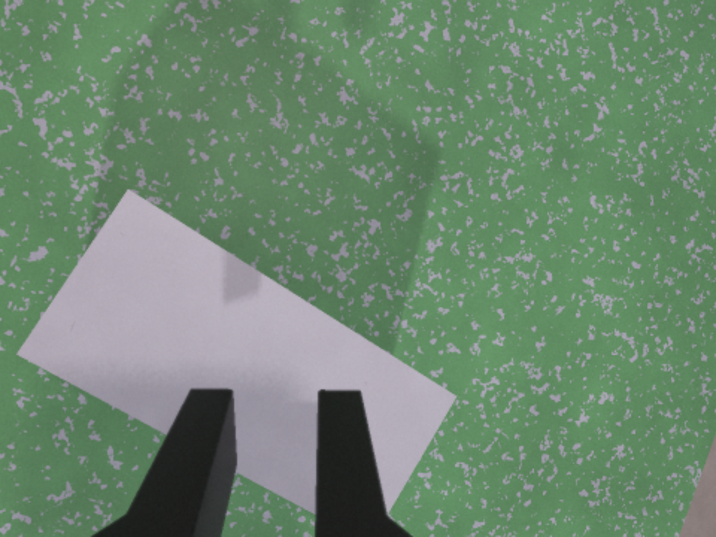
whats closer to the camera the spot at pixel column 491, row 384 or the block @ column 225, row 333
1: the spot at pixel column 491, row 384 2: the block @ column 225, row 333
2: the block @ column 225, row 333
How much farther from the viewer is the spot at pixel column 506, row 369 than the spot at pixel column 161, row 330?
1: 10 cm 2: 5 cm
1: 10 cm
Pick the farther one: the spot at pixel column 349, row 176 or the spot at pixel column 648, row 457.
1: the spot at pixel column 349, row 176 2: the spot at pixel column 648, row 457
2: the spot at pixel column 648, row 457
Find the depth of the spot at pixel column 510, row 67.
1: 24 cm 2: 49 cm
1: 24 cm
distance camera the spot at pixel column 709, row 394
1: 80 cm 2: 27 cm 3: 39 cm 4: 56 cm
2: 27 cm
